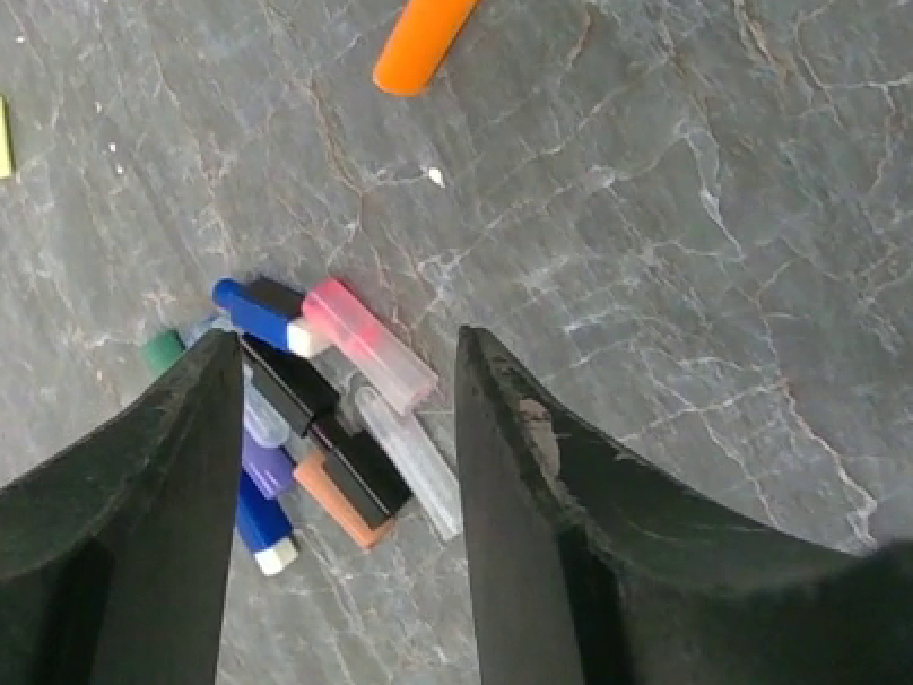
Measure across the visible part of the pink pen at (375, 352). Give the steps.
Real size: about 4.0 cm
Endpoints: (311, 289), (422, 399)
Size in the image = sqrt((422 - 311)^2 + (399 - 289)^2) = 156 px
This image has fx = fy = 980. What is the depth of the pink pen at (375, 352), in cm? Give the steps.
Depth = focal length * real size / size in the image = 980 * 4.0 / 156 = 25.1 cm
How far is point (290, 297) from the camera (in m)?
0.269
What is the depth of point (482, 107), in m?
0.208
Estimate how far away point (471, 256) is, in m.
0.223
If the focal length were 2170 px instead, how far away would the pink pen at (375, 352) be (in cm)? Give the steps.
Depth = focal length * real size / size in the image = 2170 * 4.0 / 156 = 55.6 cm
